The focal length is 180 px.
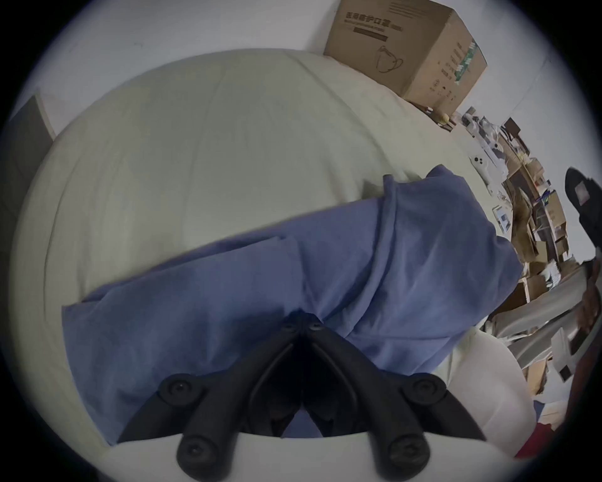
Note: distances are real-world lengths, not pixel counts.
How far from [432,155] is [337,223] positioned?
11.99 inches

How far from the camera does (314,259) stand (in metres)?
0.12

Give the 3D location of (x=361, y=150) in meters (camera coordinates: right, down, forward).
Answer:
(0.075, -0.113, 0.195)

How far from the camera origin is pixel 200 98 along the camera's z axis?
0.635ft

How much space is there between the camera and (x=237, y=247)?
0.384 ft

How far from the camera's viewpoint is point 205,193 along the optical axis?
13.1cm

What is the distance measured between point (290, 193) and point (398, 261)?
10.3cm

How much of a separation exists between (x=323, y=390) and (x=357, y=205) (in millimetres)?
138

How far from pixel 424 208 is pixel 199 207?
0.635ft

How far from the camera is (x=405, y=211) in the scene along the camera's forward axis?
14.1cm

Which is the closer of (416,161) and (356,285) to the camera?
(356,285)

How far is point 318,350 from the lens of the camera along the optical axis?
0.07 m

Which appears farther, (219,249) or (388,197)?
(388,197)

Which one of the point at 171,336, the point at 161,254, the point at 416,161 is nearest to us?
the point at 171,336

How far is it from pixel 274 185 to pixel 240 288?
8.9cm

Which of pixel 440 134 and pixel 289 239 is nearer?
pixel 289 239

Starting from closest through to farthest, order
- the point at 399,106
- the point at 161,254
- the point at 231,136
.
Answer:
the point at 161,254 < the point at 231,136 < the point at 399,106

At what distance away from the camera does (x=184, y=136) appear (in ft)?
0.50

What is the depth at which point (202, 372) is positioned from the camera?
0.08m

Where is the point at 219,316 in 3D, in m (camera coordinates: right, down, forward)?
(-0.049, 0.045, 0.095)

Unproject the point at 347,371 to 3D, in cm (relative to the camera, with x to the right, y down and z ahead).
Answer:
(1.7, 4.9, 5.4)

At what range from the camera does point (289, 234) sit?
128mm

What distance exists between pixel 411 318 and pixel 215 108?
32.8 cm
